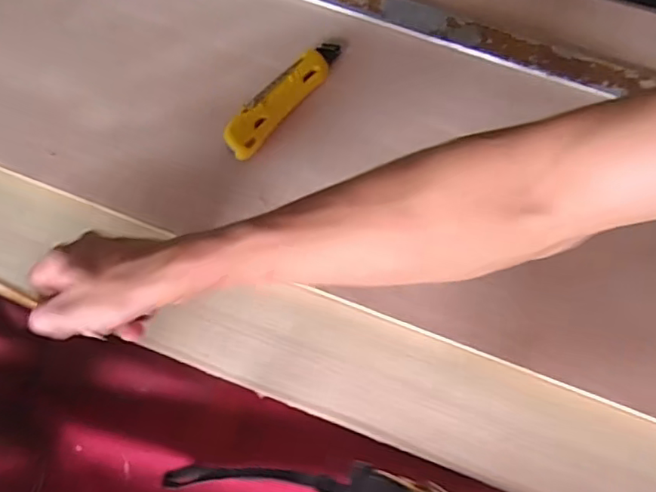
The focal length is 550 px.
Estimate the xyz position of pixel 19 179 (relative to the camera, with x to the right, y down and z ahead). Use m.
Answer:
(-0.273, -0.059, 0.503)

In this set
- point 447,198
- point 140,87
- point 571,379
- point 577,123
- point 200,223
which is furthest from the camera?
point 140,87

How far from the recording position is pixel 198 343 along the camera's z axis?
45.1 centimetres

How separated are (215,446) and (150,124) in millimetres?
295

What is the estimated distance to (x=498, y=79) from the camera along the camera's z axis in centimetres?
51.6

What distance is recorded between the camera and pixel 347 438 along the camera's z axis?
41.8cm

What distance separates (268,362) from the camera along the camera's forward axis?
444 millimetres

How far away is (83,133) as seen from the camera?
520mm

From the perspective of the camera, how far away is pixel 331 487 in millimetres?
313

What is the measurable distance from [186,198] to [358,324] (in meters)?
0.19

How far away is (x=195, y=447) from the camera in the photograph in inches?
16.53

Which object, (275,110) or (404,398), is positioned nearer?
(404,398)

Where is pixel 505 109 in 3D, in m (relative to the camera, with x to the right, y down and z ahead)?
(0.161, -0.124, 0.496)

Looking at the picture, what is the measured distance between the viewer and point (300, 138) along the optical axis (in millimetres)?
505

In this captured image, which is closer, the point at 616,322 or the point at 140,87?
the point at 616,322

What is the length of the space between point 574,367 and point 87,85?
0.51m

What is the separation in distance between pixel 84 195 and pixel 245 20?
0.771 ft

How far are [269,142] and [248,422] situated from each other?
241 mm

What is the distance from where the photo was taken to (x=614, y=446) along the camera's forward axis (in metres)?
0.40

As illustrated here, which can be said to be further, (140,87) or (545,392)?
(140,87)

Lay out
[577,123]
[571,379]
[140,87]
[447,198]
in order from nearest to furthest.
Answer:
[577,123] → [447,198] → [571,379] → [140,87]

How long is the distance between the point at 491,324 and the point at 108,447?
0.31m

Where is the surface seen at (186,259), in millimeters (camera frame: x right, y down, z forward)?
(-84, 8, 334)
